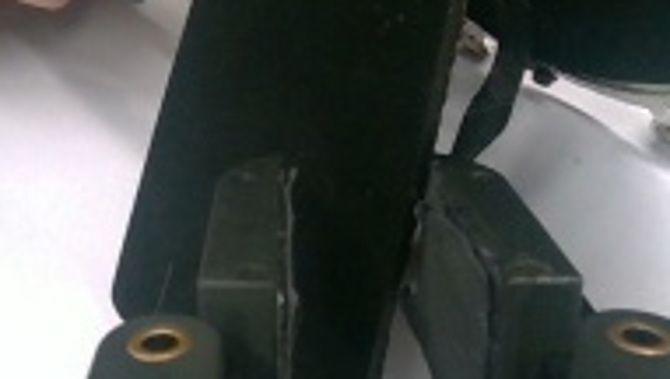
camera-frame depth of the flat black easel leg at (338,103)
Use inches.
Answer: 3.9
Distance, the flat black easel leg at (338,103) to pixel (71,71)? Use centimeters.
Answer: 14.8
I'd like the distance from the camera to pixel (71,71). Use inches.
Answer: 8.7
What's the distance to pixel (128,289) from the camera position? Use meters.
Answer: 0.153
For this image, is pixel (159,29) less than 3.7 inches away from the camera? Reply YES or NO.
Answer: NO.
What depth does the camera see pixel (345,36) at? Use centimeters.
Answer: 9.7
